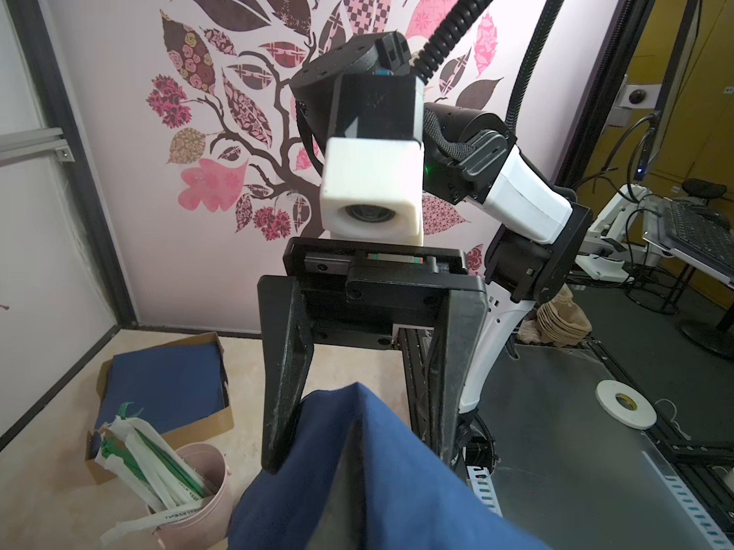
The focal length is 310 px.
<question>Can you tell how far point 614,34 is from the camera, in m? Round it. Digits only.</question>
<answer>0.52</answer>
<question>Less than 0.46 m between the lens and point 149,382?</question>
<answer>No.</answer>
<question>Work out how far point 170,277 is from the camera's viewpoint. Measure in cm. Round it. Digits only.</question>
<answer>78</answer>
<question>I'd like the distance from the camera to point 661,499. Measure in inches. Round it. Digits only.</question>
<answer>22</answer>
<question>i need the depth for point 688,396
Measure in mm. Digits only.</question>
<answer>768</answer>
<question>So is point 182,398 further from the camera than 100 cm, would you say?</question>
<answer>No.</answer>
